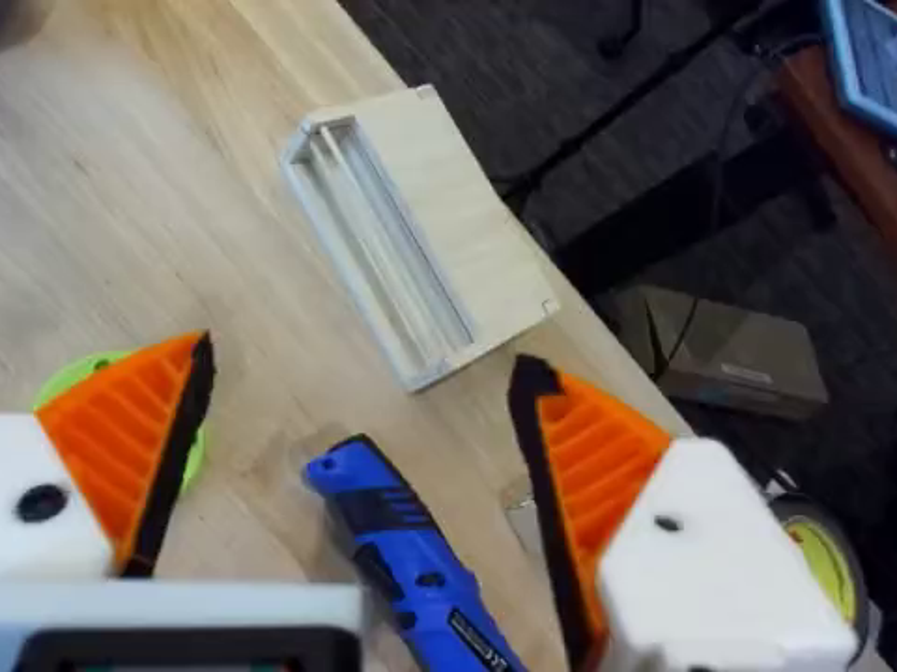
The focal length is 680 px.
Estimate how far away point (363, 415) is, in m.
0.432
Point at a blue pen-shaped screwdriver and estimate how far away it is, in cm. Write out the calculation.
Location: (408, 559)
Opposite edges: (379, 591), (450, 545)
Span in the image = sqrt((450 - 379)^2 + (591 - 545)^2) = 85 px
Physical span ≈ 4.7 cm
Depth = focal length * physical span / span in the image = 680 * 4.7 / 85 = 37.6 cm
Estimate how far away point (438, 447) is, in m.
0.447
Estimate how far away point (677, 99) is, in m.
2.365
